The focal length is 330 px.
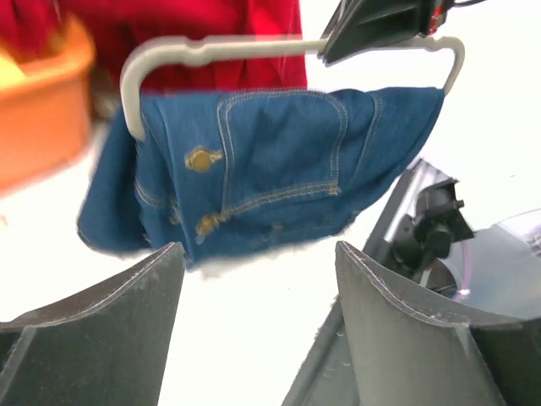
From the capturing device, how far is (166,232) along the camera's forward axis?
298mm

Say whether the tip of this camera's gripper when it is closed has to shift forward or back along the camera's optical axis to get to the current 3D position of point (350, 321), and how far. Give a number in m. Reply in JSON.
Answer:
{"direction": "back", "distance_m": 0.040}

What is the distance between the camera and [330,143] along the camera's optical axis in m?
0.316

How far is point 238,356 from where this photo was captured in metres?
0.380

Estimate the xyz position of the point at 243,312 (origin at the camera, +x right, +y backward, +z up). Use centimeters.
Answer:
(-3.7, -41.4, -13.2)

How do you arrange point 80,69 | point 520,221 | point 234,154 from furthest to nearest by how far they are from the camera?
point 520,221 > point 80,69 > point 234,154

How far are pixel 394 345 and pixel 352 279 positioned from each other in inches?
1.47

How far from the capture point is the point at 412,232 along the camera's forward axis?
51.1cm

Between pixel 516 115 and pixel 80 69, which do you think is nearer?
pixel 80 69

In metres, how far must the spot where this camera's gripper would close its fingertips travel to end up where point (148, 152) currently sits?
0.146

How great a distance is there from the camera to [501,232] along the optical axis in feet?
2.252

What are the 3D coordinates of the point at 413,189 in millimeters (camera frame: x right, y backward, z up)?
(294, -688, 36)

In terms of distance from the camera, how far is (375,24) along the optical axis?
26.1cm

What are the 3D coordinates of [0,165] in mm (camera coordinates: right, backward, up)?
(-302, -363, 46)

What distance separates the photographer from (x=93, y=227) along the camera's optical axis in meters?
0.302

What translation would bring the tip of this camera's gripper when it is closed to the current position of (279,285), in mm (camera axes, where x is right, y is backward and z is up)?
(15, -304, -88)

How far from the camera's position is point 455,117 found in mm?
676

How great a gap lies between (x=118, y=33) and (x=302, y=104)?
0.822 ft

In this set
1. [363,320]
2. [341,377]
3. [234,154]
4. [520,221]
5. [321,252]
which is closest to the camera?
[363,320]

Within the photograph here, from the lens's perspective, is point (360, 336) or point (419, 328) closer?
point (419, 328)

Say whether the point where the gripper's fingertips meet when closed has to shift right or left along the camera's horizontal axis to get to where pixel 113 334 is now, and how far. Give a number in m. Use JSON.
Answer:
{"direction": "left", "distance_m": 0.032}

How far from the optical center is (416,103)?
345 millimetres

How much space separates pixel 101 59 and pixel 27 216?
0.221m

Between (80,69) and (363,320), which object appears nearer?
(363,320)

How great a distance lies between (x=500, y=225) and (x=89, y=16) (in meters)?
0.804

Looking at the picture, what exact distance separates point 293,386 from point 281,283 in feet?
0.421

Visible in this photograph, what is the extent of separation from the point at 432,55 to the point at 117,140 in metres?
0.628
